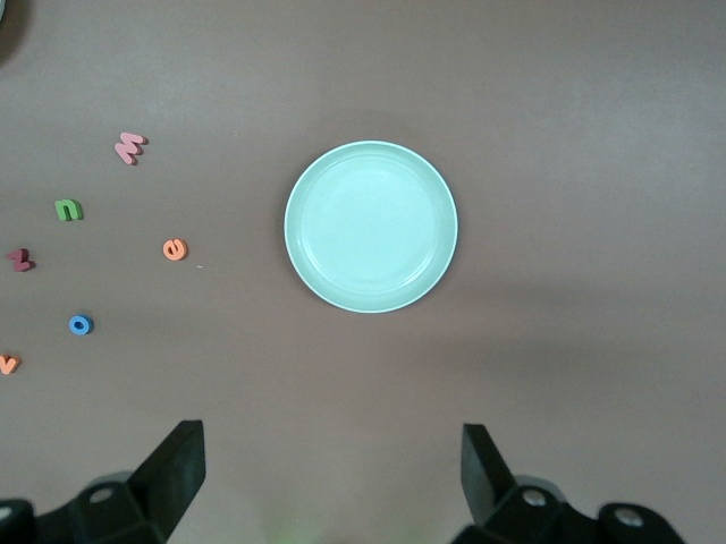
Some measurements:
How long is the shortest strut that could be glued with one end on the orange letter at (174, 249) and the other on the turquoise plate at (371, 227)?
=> 13 cm
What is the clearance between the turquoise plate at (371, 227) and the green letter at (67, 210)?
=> 24 cm
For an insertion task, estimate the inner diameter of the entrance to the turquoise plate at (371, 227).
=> 19 cm
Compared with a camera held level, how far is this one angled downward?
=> 77 degrees
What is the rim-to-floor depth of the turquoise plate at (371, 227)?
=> 2 cm
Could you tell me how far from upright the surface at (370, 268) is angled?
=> 88 degrees
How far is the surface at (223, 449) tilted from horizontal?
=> 0 degrees
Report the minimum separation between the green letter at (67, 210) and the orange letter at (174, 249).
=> 10 cm
